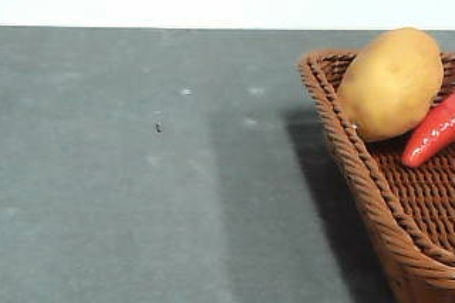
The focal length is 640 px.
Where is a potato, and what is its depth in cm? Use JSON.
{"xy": [391, 83], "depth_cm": 42.7}
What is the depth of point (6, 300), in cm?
32.9
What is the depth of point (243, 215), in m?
0.411
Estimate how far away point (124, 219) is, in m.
0.399
